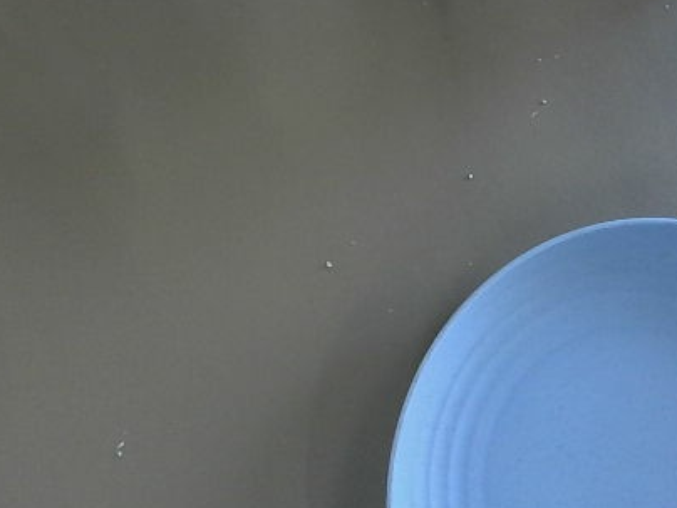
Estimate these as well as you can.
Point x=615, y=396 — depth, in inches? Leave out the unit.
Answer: 13.4
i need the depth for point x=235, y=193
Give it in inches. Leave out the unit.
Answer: 13.0
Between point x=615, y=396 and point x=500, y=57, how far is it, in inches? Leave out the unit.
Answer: 6.2
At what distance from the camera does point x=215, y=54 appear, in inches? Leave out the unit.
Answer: 13.1
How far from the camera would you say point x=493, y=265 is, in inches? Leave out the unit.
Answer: 13.5
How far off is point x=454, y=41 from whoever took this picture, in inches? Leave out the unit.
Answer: 13.6
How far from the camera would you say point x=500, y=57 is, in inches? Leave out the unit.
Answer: 13.6
